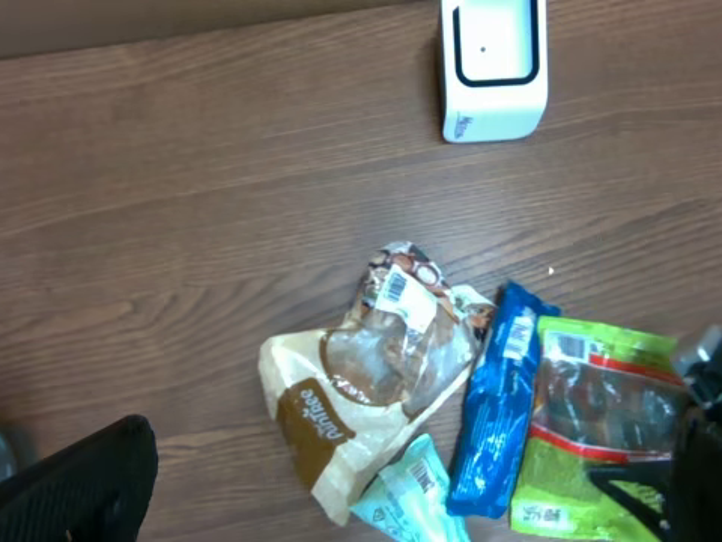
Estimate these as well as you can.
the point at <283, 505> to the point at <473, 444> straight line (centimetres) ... 16.9
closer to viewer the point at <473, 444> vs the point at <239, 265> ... point at <473, 444>
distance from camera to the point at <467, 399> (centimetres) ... 40.3
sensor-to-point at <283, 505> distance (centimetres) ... 41.9
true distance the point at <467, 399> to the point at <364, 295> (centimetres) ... 12.3
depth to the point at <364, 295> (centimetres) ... 42.5
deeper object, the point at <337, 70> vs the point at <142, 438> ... point at <337, 70>
